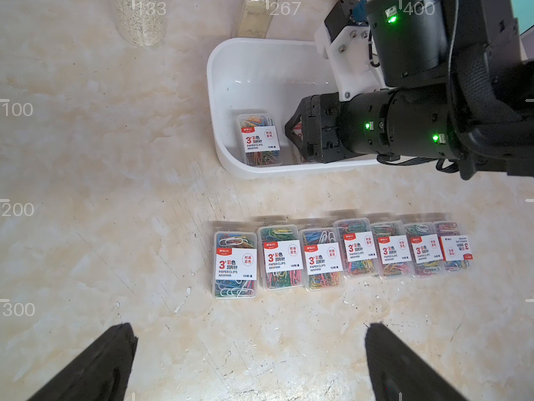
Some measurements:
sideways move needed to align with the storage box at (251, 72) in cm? Right: 1.2 centimetres.
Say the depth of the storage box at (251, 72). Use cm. 36.7 centimetres.
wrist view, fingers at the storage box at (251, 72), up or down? Up.
